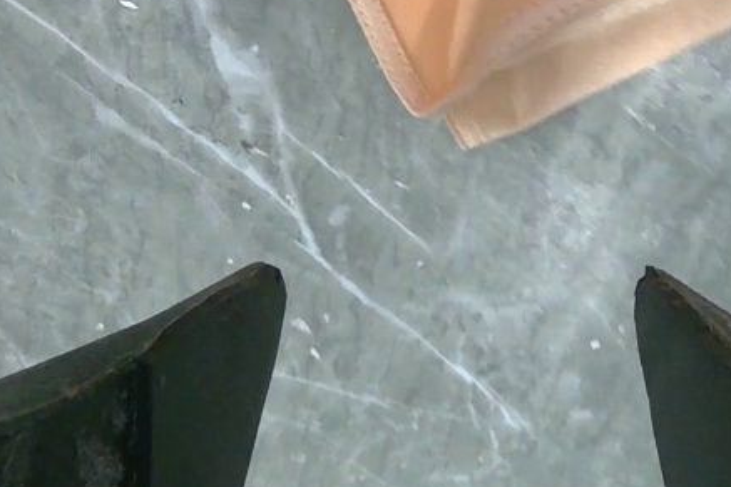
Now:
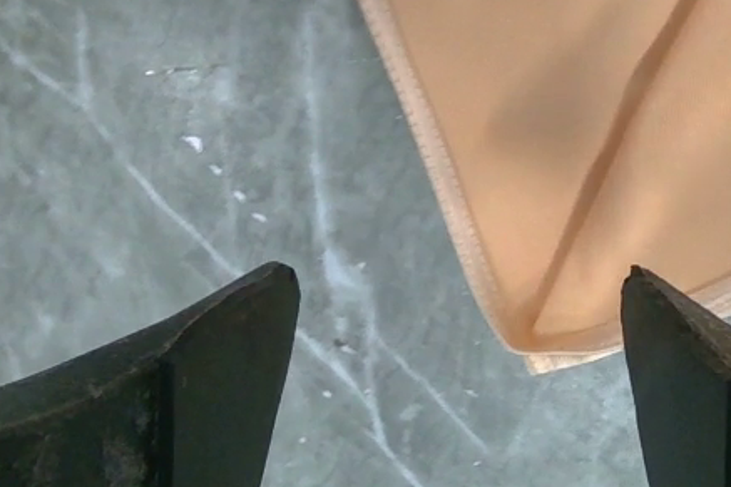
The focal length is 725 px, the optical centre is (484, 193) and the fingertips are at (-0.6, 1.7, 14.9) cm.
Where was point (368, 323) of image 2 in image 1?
[275, 117]
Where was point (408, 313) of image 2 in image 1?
[317, 100]
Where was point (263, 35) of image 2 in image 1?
out of view
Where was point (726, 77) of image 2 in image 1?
out of view
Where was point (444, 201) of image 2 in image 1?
out of view
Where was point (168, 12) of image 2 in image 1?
out of view
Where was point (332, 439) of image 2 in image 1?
[261, 256]
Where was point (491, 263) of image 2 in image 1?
[397, 32]
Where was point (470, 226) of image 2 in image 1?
out of view
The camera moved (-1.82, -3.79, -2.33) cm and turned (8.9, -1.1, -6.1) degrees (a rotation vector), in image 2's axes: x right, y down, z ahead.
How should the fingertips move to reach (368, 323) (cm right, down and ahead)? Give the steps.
Same point in image 1: (275, 117)
Lens distortion: small
Corrected for the turn = (275, 117) rotated by (-8.9, 1.1, 6.1) degrees = (294, 209)
Shift in y = 209 - 323 = -114 px
Pixels from centre = 209 - 193 = 16 px
Depth = (focal length · move down - pixels from centre · move ahead) / shift = (725 · (-3.79) - 16 · (-2.33)) / (-114) = (-2747.75 - (-37.28)) / (-114) = -2710.47 / (-114) = 23.8 cm
Right of the camera = (x - centre x) · depth / focal length = (368 - 484) · 23.8 / 725 = -3.8 cm
Down from the camera = (y - centre y) · depth / focal length = (323 - 193) · 23.8 / 725 = 4.3 cm
Offset = (right, down, depth) - fingertips = (-3.8, 4.3, 23.8) - (-0.6, 1.7, 14.9) = (-3.2, 2.6, 8.9) cm
Would the fingertips close on that exact spot? no
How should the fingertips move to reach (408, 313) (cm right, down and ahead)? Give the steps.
Same point in image 1: (317, 100)
Lens distortion: small
Corrected for the turn = (317, 100) rotated by (-8.9, 1.1, 6.1) degrees = (338, 197)
Shift in y = 197 - 313 = -116 px
Pixels from centre = 197 - 193 = 4 px
Depth = (focal length · move down - pixels from centre · move ahead) / shift = (725 · (-3.79) - 4 · (-2.33)) / (-116) = (-2747.75 - (-9.32)) / (-116) = -2738.43 / (-116) = 23.6 cm
Right of the camera = (x - centre x) · depth / focal length = (408 - 484) · 23.6 / 725 = -2.5 cm
Down from the camera = (y - centre y) · depth / focal length = (313 - 193) · 23.6 / 725 = 3.9 cm
Offset = (right, down, depth) - fingertips = (-2.5, 3.9, 23.6) - (-0.6, 1.7, 14.9) = (-1.9, 2.2, 8.7) cm
Would the fingertips close on that exact spot? no
